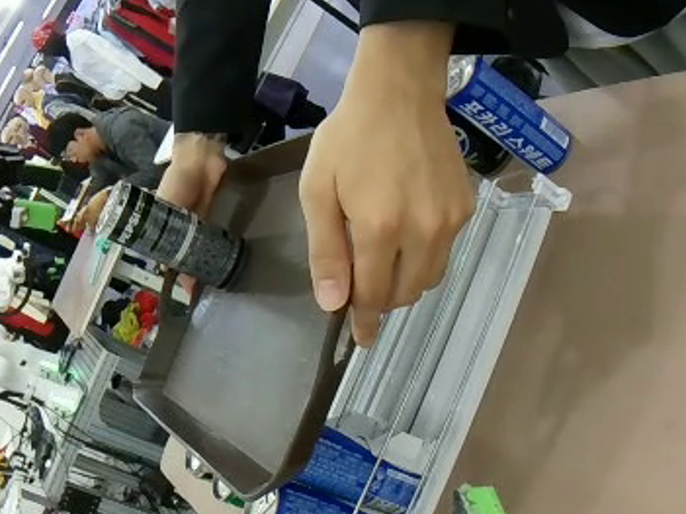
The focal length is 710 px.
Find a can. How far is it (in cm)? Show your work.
Location: (171, 239)
Opposite edges: (106, 207), (236, 271)
Size in the image = √((236 - 106)² + (271 - 207)²) = 145 px
Actual size ≈ 14.1 cm
Distance from the camera = focal length × actual size / size in the image = 710 × 14.1 / 145 = 69.0 cm
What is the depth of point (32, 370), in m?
2.76
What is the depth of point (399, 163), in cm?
38.5
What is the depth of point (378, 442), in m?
0.64
